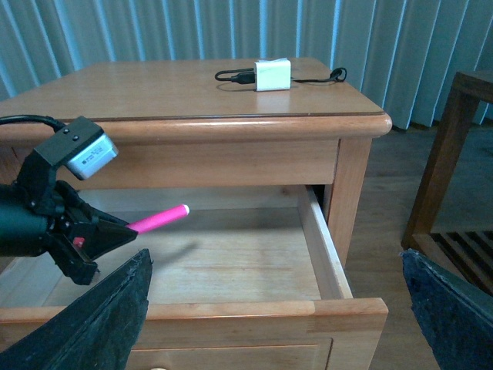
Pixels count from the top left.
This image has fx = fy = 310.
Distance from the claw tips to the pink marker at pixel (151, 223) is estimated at 27.2 cm.
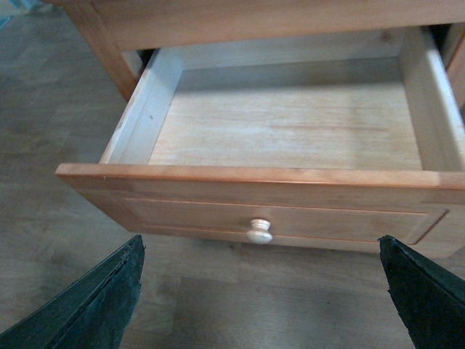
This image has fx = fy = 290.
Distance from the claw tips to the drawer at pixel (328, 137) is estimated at 29.8 cm.
